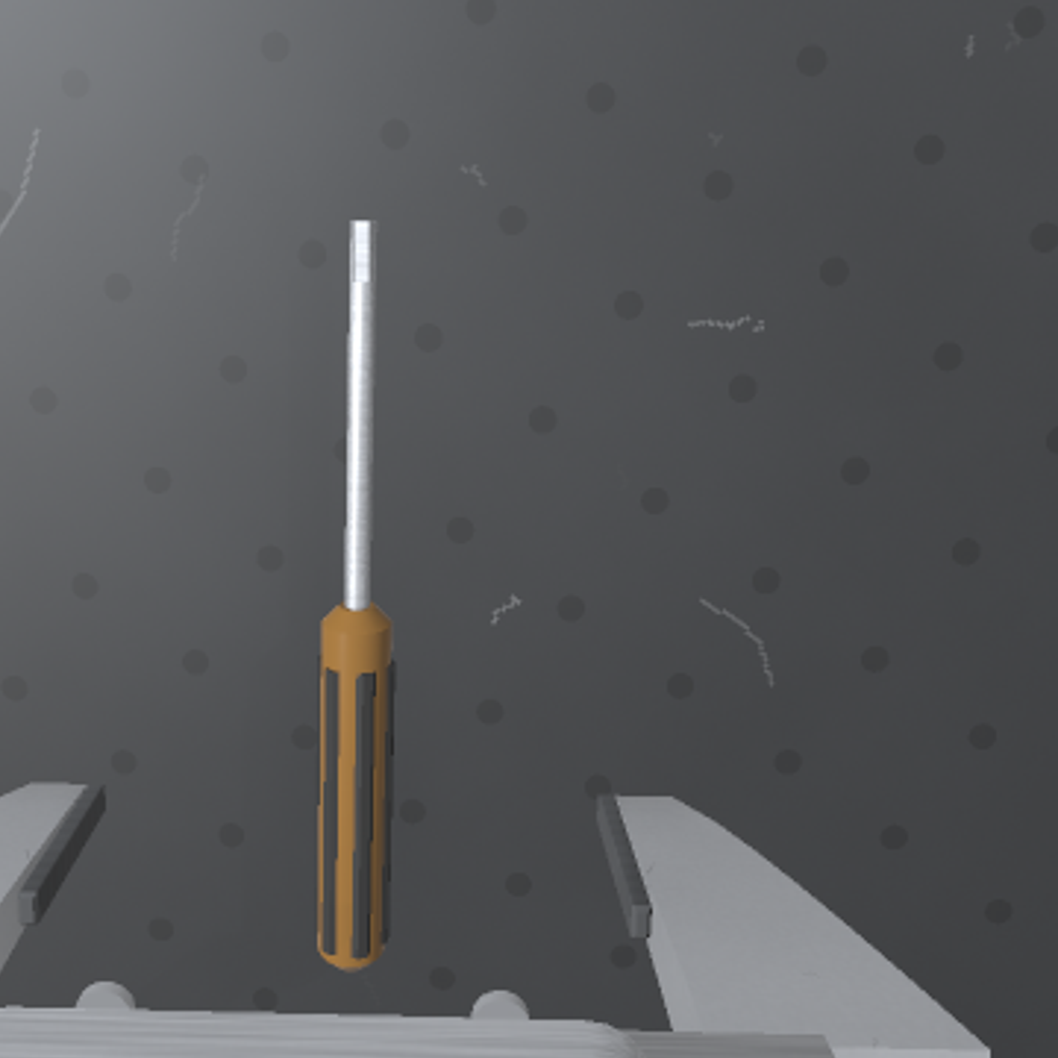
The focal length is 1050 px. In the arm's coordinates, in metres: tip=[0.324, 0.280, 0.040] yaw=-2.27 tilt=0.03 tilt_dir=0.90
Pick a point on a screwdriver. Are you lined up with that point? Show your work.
Screwdriver: at (357, 683)
Going straight down, the gripper lands at: (372, 701)
Offset right in the picture ≈ -0.003 m
Offset up in the picture ≈ 0.003 m
Picture right, in the arm's axes = (cos(yaw), sin(yaw)) = (cos(-2.27), sin(-2.27)) = (-0.644, -0.765)
Picture up, in the arm's axes = (-sin(yaw), cos(yaw)) = (0.765, -0.644)
Move = offset right × picture right + offset up × picture up = -0.003 × (-0.644, -0.765) + 0.003 × (0.765, -0.644) = (0.004, 0.000) m
Goal = tip + move = (0.324, 0.280) + (0.004, 0.000) = (0.328, 0.280) m
Length of the move = √(0.004² + 0.000²) = 0.004 m
Lined up (within 0.02 m)? 0.004 < 0.02, so yes
